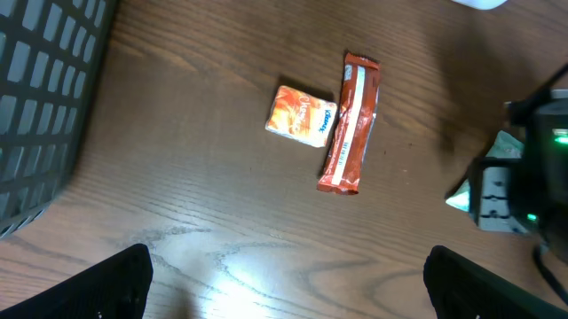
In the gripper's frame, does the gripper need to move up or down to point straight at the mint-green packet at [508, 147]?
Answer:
down
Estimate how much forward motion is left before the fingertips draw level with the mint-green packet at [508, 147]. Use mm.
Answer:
289
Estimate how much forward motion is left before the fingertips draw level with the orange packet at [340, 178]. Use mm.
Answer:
233
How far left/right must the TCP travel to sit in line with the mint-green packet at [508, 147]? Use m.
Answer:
0.304 to the right
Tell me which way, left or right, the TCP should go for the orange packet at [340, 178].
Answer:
right
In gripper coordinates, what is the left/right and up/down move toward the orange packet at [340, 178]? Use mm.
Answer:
65 to the right, then 101 down
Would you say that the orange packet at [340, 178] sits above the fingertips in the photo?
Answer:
yes
